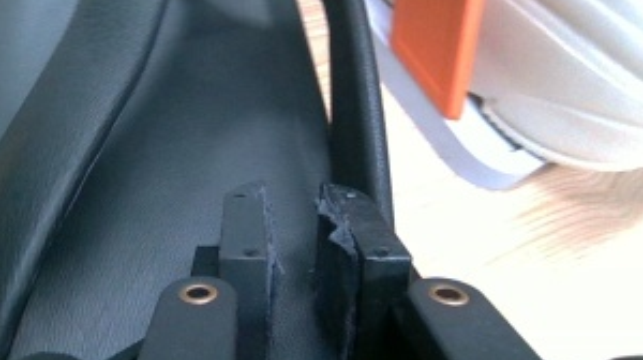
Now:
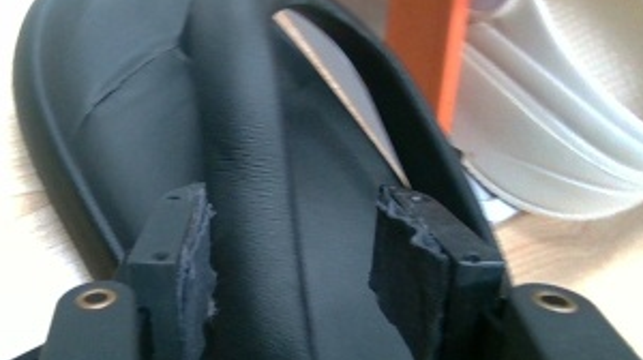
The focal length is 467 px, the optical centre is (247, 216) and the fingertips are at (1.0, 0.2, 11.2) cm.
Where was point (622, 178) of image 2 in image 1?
out of view
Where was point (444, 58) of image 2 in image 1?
out of view
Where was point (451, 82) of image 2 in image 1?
[475, 10]
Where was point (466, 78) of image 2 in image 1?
[489, 8]
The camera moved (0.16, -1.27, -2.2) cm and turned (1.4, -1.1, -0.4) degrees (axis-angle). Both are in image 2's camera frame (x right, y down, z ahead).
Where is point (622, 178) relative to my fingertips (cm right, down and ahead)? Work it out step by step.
In image 1: out of view, so can't triangulate
Estimated depth: about 16.4 cm
Right of the camera: about 13.4 cm
Down from the camera: about -1.3 cm
Offset = (right, down, depth) - fingertips = (13.4, -1.3, 16.4) - (1.0, 0.2, 11.2) = (12.4, -1.5, 5.2) cm
Between the fingers? no
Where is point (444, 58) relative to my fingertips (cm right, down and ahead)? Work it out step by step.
In image 1: out of view, so can't triangulate
Estimated depth: about 16.8 cm
Right of the camera = (x - centre x) * depth / focal length = (444 - 247) * 16.8 / 467 = 7.1 cm
Down from the camera = (y - centre y) * depth / focal length = (58 - 216) * 16.8 / 467 = -5.7 cm
Offset = (right, down, depth) - fingertips = (7.1, -5.7, 16.8) - (1.0, 0.2, 11.2) = (6.1, -5.9, 5.6) cm
Between the fingers? no
